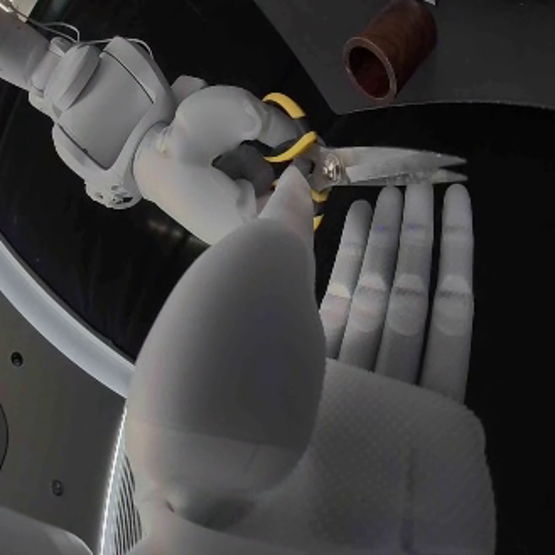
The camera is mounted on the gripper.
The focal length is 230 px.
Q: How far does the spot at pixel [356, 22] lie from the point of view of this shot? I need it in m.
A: approximately 0.277 m
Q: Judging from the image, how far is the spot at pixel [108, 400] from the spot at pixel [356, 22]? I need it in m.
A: approximately 1.571 m
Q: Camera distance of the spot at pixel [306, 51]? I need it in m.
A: approximately 0.444 m
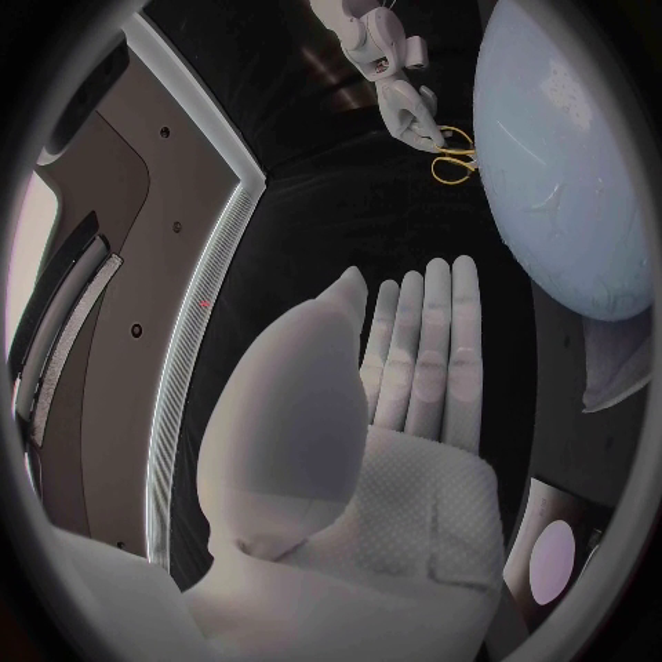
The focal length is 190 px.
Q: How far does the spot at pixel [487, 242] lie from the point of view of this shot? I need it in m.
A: approximately 0.564 m
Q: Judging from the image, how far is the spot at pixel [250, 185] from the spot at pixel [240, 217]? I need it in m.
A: approximately 0.233 m
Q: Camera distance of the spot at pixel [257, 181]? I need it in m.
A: approximately 1.275 m
